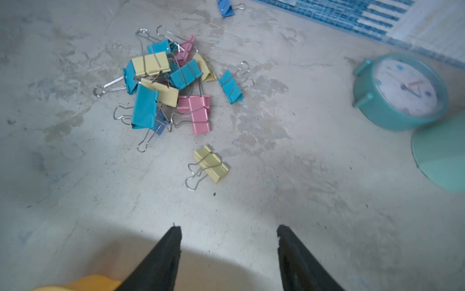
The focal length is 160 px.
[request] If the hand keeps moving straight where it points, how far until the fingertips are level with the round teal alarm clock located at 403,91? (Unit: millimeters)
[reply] 216 mm
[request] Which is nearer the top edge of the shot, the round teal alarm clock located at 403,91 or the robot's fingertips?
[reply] the round teal alarm clock located at 403,91
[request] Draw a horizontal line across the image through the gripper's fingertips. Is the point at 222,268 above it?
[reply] no
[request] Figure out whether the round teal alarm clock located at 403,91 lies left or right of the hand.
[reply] right
